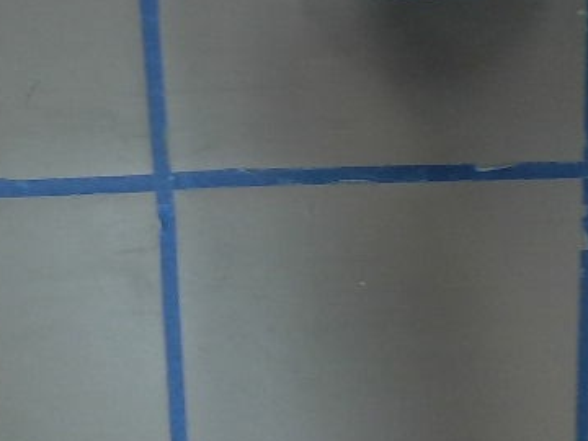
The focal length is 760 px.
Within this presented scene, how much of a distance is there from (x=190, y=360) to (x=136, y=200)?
10.0 cm

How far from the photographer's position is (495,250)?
444mm

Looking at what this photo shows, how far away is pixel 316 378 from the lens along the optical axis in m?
0.452

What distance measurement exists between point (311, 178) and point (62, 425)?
20.9 centimetres

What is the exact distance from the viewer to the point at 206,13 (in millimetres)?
410

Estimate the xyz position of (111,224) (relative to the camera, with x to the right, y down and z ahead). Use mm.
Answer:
(-104, 2, 428)

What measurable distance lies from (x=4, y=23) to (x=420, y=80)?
23.2cm

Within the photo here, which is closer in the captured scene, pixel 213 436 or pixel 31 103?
pixel 31 103

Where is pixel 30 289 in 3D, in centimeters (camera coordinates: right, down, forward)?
(-15.3, 4.0, 43.2)

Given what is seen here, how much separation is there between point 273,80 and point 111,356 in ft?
0.612

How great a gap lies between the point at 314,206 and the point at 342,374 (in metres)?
0.102

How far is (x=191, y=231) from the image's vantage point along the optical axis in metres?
0.432

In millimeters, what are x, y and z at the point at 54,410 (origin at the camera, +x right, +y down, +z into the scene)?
(-143, 114, 446)

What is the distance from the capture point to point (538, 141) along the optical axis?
1.425 ft

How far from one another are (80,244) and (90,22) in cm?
12.5

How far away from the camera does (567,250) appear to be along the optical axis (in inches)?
17.59

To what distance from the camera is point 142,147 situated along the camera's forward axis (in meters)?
0.421

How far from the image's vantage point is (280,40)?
16.33 inches

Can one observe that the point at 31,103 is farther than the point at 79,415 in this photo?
No

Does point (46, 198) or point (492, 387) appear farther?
point (492, 387)

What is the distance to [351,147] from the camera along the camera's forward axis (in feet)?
1.406
